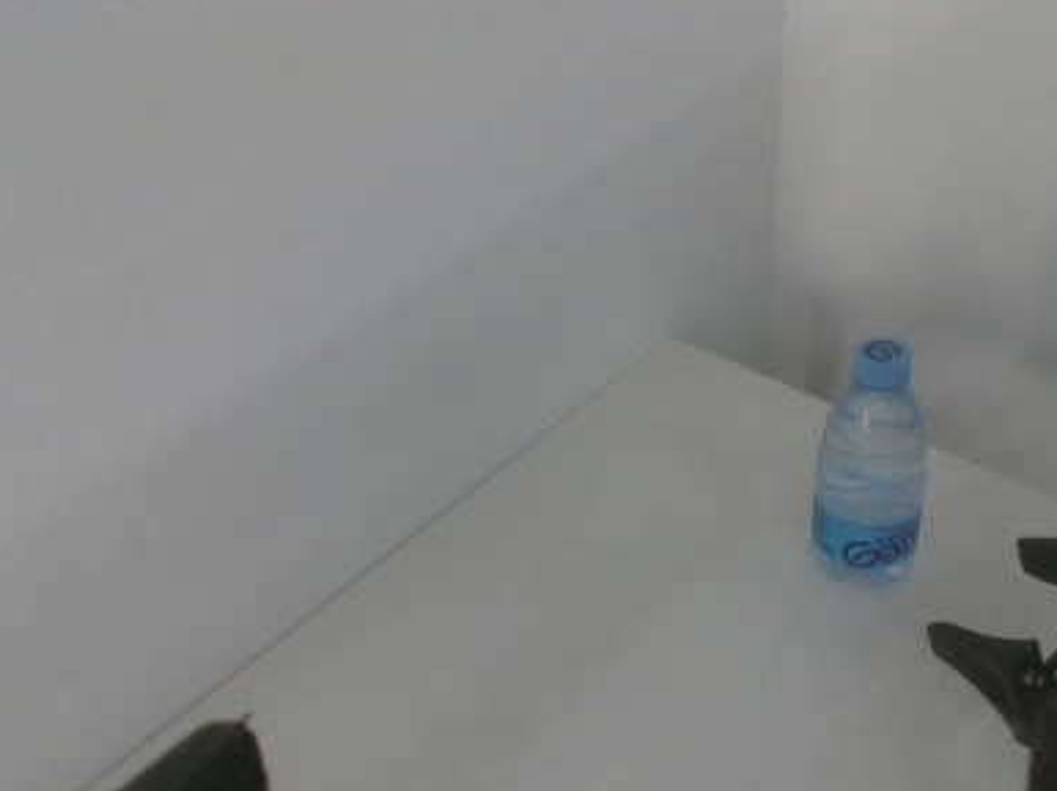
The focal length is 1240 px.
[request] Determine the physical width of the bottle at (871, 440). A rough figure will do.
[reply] approximately 6 centimeters
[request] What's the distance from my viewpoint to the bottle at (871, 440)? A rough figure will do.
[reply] approximately 69 centimeters
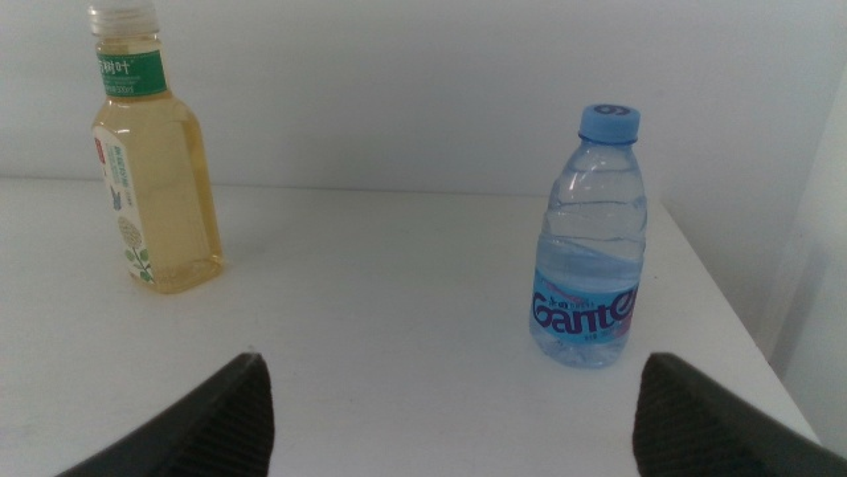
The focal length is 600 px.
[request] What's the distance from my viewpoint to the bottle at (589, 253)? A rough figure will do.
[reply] approximately 35 centimeters
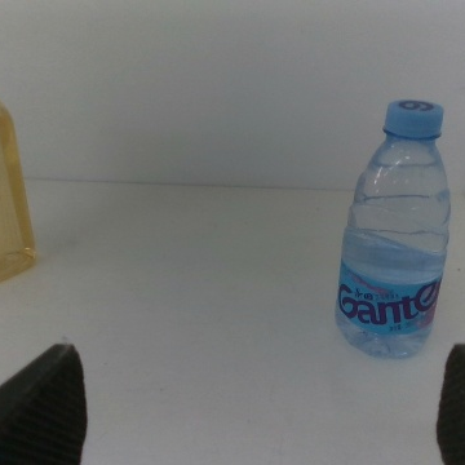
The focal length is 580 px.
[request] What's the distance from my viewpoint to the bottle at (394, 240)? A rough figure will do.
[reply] approximately 35 centimeters
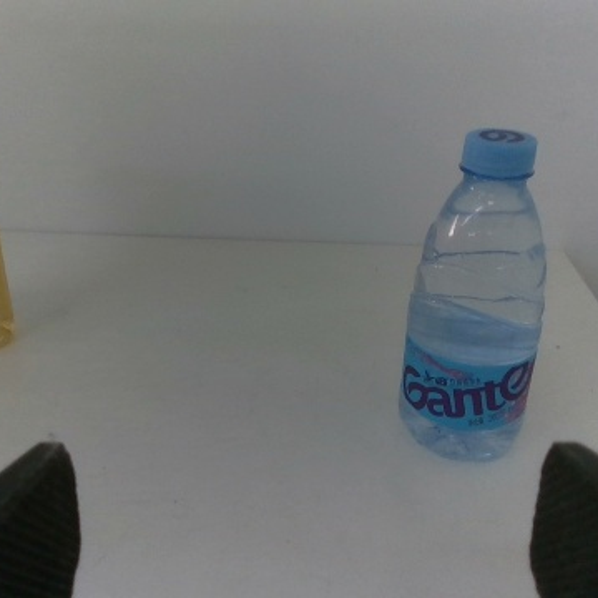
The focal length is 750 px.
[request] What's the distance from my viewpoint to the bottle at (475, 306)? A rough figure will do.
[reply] approximately 35 centimeters
